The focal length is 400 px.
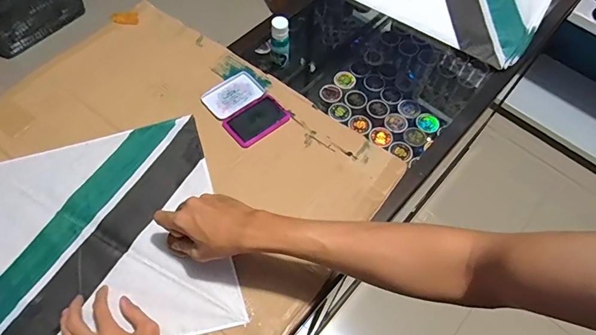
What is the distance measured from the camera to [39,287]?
546mm

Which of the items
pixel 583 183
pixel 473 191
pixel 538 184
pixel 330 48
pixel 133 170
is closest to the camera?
pixel 133 170

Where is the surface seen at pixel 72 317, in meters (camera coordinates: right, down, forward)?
(-0.277, 0.185, 0.498)

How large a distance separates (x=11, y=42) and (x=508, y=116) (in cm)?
232.5

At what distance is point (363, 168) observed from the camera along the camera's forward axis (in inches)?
25.83

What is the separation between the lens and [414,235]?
412 mm

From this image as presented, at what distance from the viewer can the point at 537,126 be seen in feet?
6.046

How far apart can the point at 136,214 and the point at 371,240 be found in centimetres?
35.9

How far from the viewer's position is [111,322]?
0.491 meters

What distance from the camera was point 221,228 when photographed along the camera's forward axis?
0.478 m

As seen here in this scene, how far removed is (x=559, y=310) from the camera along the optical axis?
315 mm

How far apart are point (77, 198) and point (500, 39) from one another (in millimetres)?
802

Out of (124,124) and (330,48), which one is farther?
(330,48)

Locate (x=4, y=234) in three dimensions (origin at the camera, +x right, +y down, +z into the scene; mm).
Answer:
(-419, 96, 578)

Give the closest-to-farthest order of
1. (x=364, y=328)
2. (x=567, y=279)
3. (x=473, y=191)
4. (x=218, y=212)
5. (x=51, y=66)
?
(x=567, y=279), (x=218, y=212), (x=51, y=66), (x=364, y=328), (x=473, y=191)

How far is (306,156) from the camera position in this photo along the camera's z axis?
2.185 ft

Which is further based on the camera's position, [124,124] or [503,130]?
[503,130]

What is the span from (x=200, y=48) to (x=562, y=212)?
2.041 metres

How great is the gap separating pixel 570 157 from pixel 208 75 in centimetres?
172.4

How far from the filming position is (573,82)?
190.8 cm

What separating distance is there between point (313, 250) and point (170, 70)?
1.558ft

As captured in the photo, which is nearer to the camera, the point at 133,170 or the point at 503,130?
the point at 133,170

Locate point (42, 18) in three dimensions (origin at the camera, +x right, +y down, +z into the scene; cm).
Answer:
(-121.7, -70.7, 192.5)
